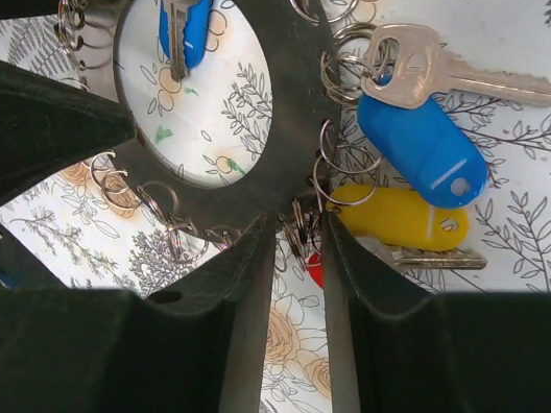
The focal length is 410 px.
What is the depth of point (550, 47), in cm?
10.9
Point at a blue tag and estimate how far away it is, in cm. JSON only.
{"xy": [420, 141], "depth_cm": 11.9}
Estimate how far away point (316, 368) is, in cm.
19.6
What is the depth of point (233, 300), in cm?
7.1
